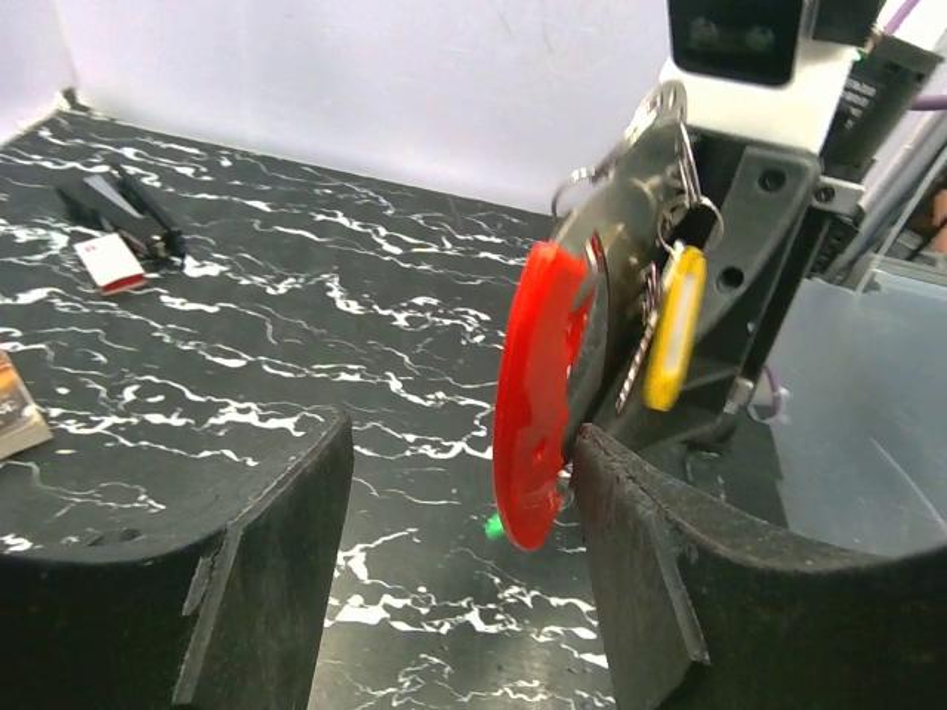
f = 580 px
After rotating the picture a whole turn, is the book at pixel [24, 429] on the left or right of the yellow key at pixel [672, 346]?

Left.

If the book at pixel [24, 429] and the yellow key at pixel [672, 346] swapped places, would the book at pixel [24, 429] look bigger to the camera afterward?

Yes.

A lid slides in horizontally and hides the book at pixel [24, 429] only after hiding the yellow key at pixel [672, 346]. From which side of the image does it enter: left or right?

Right.

